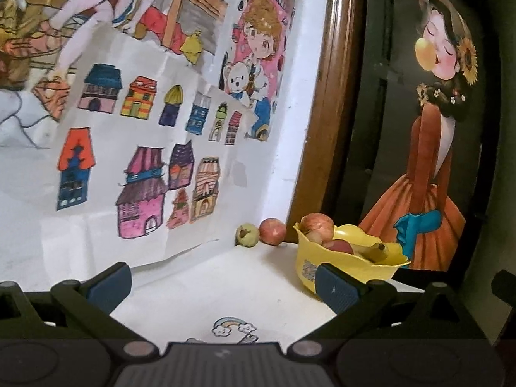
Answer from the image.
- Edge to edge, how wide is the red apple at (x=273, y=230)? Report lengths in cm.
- Around 6.5 cm across.
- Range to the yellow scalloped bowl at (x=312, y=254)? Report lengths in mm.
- Close to 416 mm.
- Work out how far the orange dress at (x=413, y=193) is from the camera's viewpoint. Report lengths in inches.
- That's 34.6 in.
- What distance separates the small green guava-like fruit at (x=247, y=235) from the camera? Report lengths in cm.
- 61.2 cm.
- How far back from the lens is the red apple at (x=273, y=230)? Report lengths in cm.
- That's 65.8 cm.
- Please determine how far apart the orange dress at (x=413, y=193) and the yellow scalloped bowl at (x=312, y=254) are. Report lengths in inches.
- Just about 28.8 in.
